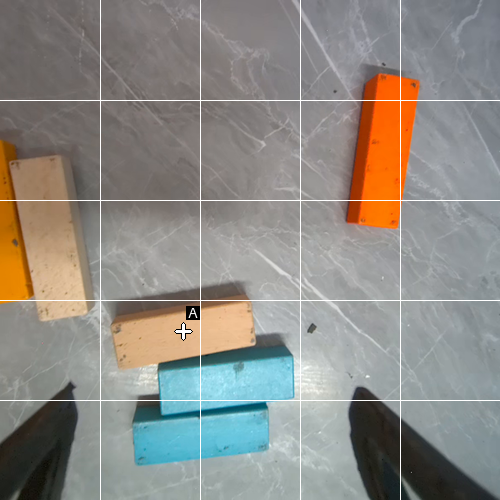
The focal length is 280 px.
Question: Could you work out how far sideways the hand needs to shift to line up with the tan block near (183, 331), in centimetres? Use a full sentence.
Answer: The left/right gap between the gripper fingers and the tan block near (183, 331) measures 2.1 cm left.

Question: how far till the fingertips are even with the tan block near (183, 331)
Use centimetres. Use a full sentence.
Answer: The fingertips would draw level with the tan block near (183, 331) after a forward move of 7.4 cm.

